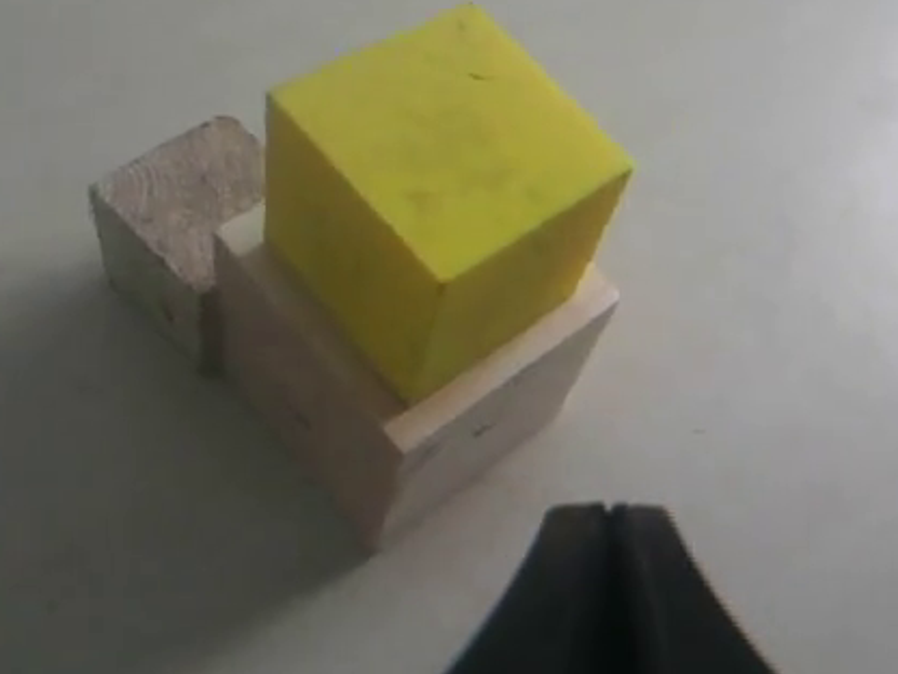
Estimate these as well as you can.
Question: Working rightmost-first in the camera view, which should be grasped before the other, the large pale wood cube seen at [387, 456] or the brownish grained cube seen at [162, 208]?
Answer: the large pale wood cube

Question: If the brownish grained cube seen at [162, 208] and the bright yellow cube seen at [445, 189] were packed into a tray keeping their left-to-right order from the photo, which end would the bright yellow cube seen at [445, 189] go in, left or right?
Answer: right

